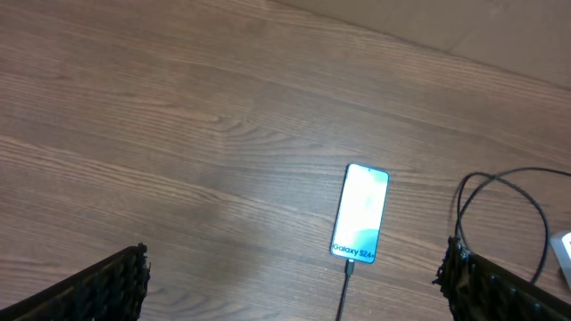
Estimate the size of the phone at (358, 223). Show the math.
Actual size ~ 15.6 cm
Edge pixels: (351, 259), (370, 168)
Size in the image = sqrt((370 - 351)**2 + (259 - 168)**2) = 93 px
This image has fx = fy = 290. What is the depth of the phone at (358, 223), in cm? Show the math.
Depth = focal length * actual size / size in the image = 290 * 15.6 / 93 = 48.6 cm
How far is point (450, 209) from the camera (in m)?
0.52
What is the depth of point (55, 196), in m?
0.44
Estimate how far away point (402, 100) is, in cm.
55.0
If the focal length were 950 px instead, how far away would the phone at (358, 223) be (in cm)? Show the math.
Depth = focal length * actual size / size in the image = 950 * 15.6 / 93 = 159.4 cm
